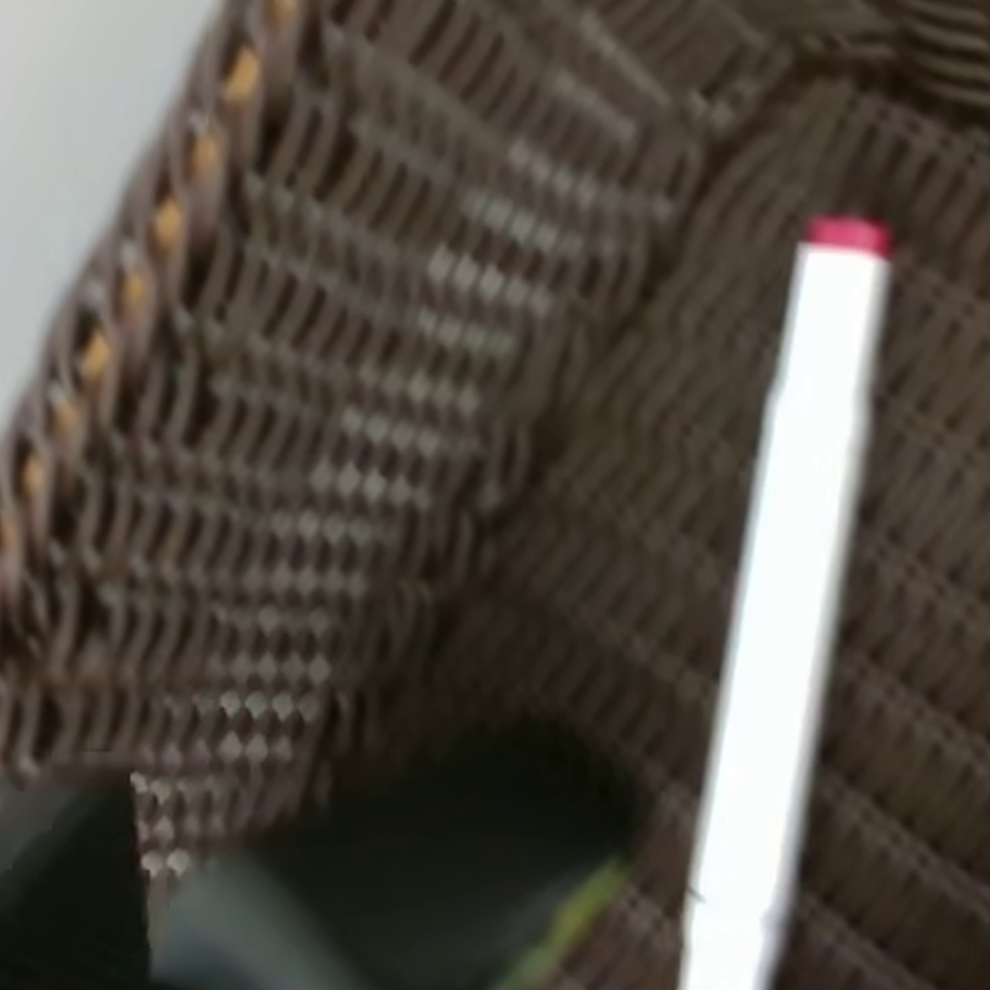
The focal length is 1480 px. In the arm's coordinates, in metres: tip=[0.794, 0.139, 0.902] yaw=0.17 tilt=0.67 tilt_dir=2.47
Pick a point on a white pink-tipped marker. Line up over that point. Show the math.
White pink-tipped marker: pixel (787, 610)
Where the gripper would land: (955, 679)
Gap right in the image: about -0.024 m
Gap up in the image: about 0.011 m
Image right, in the arm's axes = (cos(yaw), sin(yaw)) = (cos(0.17), sin(0.17)) = (0.986, 0.169)
Image up, in the arm's axes = (-sin(yaw), cos(yaw)) = (-0.169, 0.986)
Move = gap right * image right + gap up * image up = -0.024 * (0.986, 0.169) + 0.011 * (-0.169, 0.986) = (-0.026, 0.007) m
Target = tip + move = (0.794, 0.139) + (-0.026, 0.007) = (0.768, 0.146) m
Distance to move = sqrt((-0.026)^2 + 0.007^2) = 0.027 m
Lined up before moving (within 0.02 m)? 0.027 >= 0.02, so no
